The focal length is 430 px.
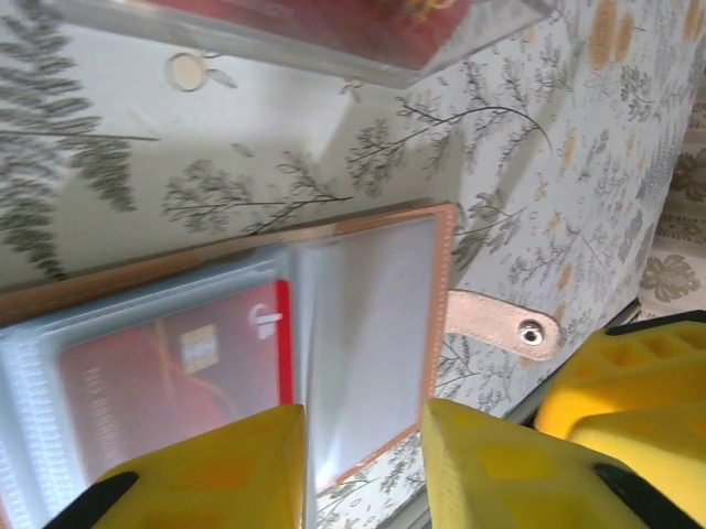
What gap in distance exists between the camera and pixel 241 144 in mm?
108

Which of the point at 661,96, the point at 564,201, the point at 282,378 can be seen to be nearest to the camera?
the point at 282,378

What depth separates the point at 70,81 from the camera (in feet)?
0.26

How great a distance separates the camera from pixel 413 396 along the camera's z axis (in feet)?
0.60

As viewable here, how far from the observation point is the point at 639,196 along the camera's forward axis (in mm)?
426

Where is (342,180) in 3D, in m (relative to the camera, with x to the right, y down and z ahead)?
(-0.004, -0.027, 0.135)

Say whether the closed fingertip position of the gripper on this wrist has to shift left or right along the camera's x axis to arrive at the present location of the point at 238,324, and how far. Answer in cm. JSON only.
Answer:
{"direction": "left", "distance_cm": 3.1}

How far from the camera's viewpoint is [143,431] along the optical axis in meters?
0.09

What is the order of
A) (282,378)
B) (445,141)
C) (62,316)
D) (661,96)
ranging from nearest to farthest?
(62,316)
(282,378)
(445,141)
(661,96)

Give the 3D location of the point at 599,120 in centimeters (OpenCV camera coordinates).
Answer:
(16.3, -9.7, 28.6)

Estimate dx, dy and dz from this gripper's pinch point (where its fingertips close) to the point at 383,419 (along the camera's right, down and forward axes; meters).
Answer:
(0.009, 0.027, 0.076)

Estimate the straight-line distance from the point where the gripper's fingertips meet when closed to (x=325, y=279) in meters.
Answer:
0.05

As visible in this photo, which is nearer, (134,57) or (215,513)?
(215,513)

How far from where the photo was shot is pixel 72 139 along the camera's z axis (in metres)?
0.08

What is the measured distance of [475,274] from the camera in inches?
8.60

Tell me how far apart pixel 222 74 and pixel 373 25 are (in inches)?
1.52

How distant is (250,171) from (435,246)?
0.08 m

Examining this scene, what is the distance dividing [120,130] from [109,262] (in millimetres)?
28

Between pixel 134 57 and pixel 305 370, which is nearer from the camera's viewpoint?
pixel 134 57

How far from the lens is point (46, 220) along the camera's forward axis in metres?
0.08

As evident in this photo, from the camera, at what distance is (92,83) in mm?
82

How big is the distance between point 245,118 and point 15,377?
7.3 centimetres

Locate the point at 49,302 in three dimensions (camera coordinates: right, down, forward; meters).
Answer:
(-0.061, 0.007, 0.084)

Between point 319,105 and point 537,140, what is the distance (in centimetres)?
15.2

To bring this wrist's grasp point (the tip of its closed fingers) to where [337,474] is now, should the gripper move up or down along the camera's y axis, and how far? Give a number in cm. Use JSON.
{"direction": "down", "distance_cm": 4.3}

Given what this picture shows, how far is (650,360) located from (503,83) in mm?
127

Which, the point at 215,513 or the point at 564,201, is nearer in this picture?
the point at 215,513
